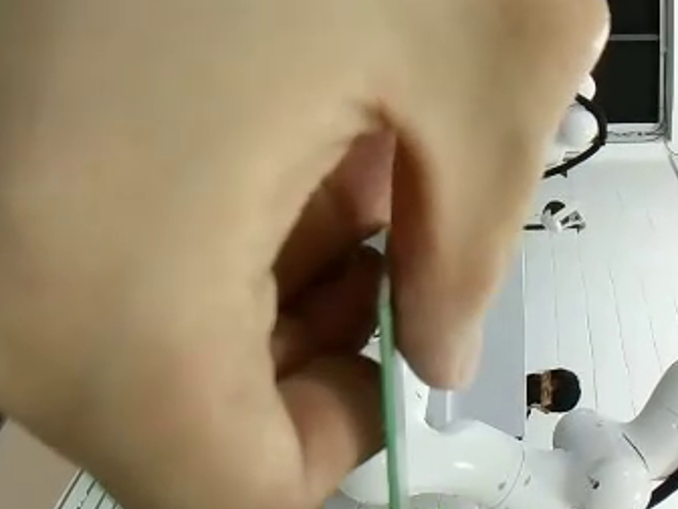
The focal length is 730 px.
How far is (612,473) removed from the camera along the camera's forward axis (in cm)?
86.7

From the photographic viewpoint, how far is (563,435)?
0.983m

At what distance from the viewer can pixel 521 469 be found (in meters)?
0.917

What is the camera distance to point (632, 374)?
3816 mm

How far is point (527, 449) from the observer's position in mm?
936

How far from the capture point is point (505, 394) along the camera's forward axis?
2148mm

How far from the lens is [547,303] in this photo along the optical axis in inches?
176.60
